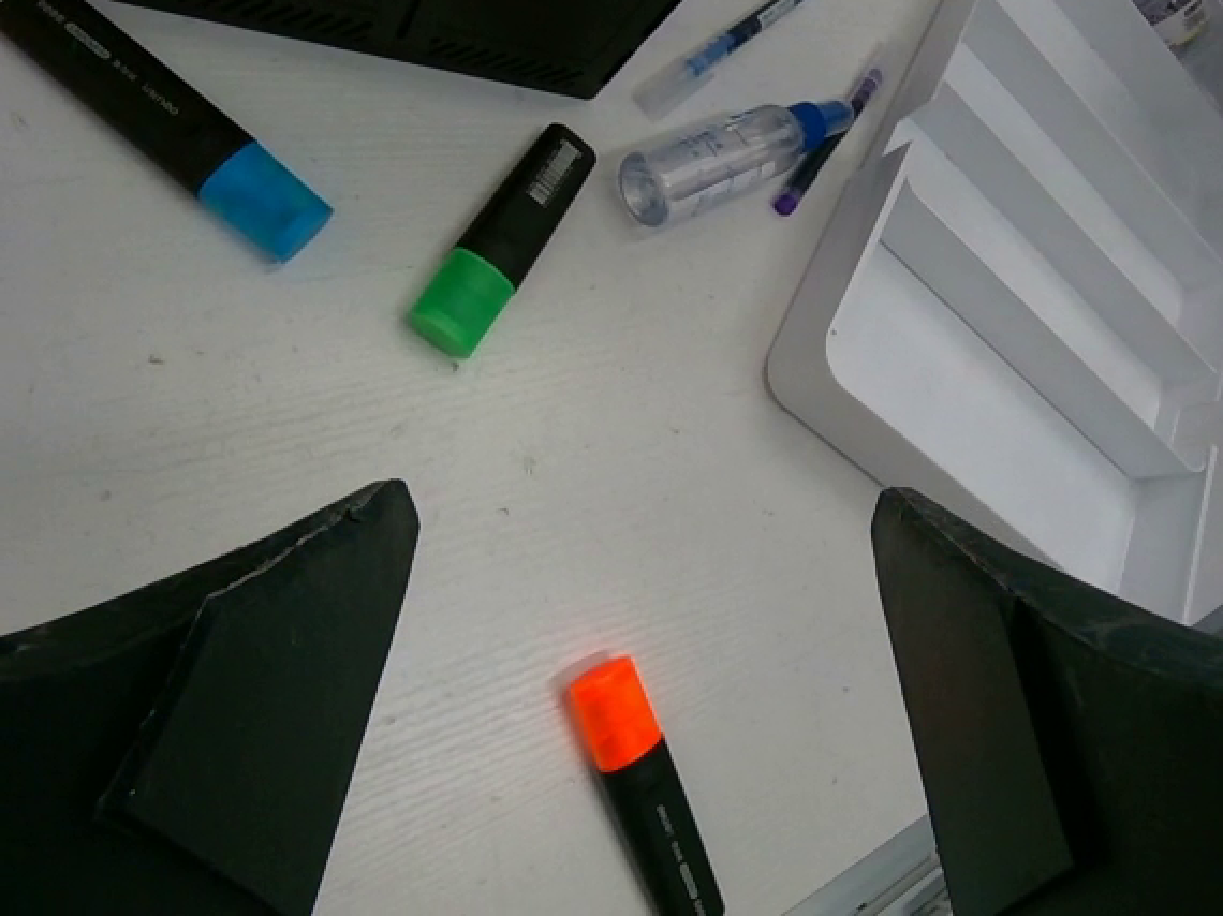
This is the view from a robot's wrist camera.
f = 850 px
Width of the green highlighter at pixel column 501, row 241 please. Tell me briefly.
2.6 cm, roughly.
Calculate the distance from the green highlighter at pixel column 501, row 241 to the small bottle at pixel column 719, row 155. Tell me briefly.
They're about 10.5 cm apart.
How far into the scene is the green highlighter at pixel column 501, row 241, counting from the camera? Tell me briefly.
Approximately 30.9 cm.
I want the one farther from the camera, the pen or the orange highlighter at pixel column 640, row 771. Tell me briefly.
The pen, by depth.
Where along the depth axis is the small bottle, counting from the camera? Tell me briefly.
35.5 cm.
